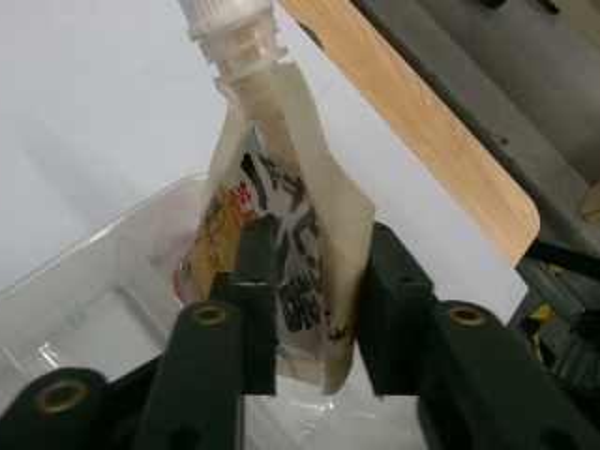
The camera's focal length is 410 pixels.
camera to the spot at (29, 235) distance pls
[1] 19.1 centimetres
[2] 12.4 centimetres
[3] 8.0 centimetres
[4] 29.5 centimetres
[1] 19.1 centimetres
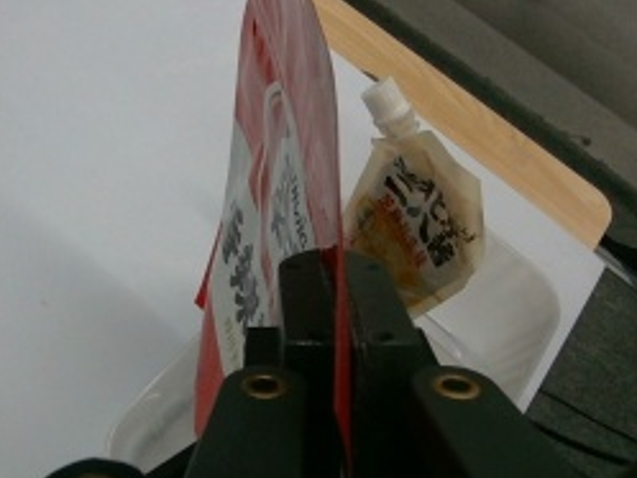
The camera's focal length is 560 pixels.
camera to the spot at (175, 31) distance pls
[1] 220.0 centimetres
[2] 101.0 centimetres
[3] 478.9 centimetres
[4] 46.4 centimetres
[4] 46.4 centimetres
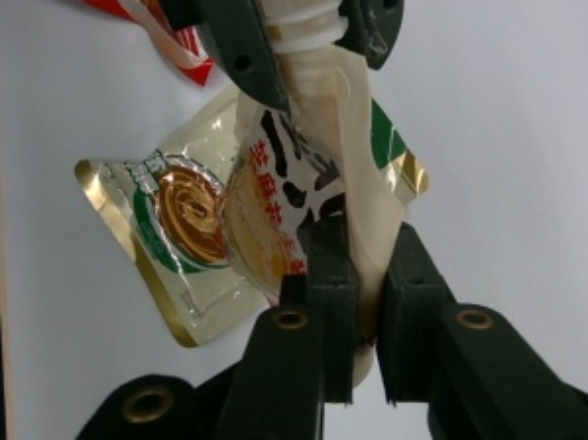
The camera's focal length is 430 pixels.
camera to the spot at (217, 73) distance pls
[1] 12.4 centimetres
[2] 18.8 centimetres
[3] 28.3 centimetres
[3] 28.3 centimetres
